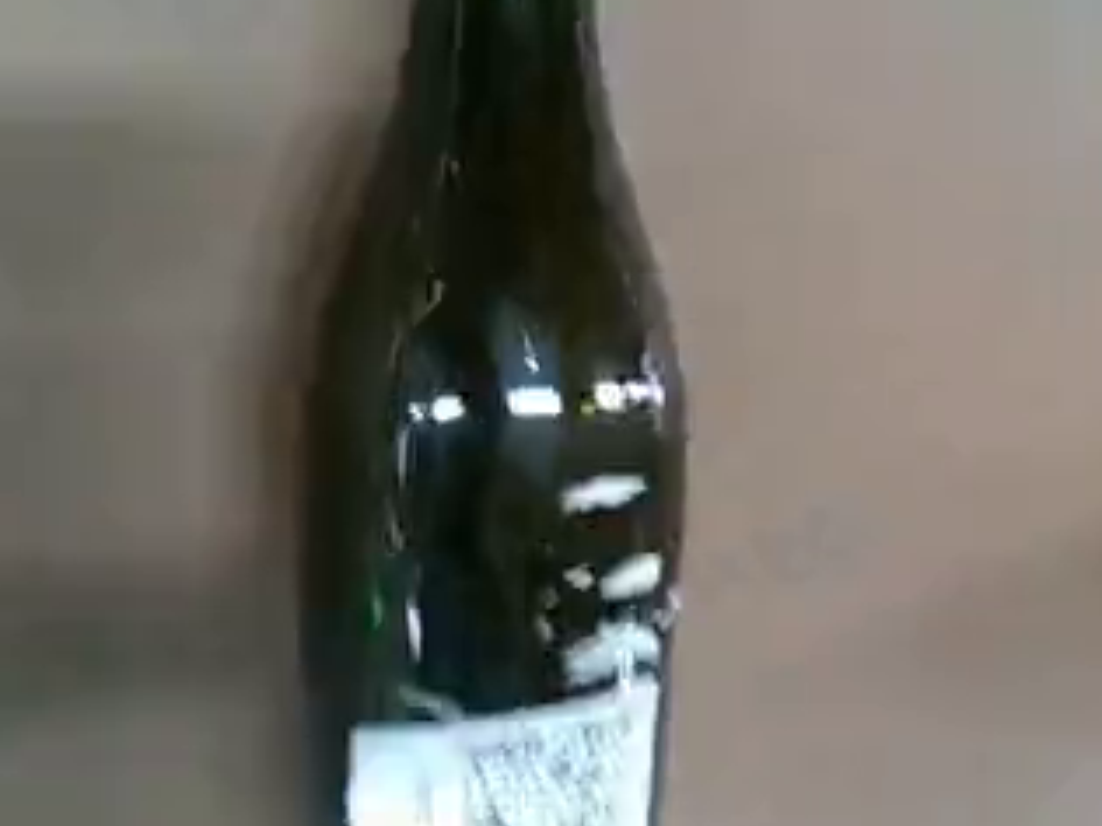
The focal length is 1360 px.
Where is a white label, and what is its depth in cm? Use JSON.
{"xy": [495, 817], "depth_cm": 28.2}
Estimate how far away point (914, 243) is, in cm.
38.6
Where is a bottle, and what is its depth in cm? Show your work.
Position in the image: (495, 414)
Edges: (316, 355), (673, 355)
Apparent size = 673 - 316 = 357 px
Actual size ≈ 7.2 cm
Depth = focal length · actual size / apparent size = 1360 · 7.2 / 357 = 27.4 cm
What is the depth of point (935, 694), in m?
0.467
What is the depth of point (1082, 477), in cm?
46.0
